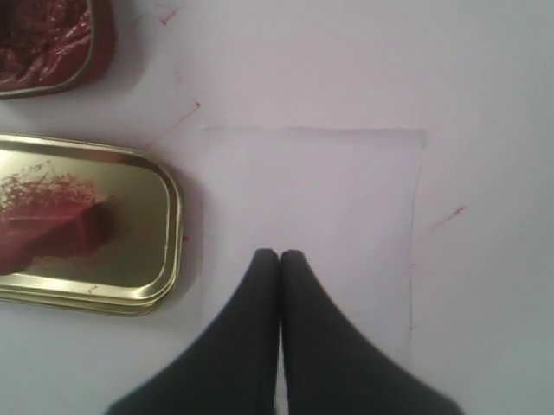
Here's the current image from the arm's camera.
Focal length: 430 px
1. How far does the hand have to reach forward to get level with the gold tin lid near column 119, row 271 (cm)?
9 centimetres
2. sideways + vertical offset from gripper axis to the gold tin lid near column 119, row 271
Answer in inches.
left: 3 inches / down: 2 inches
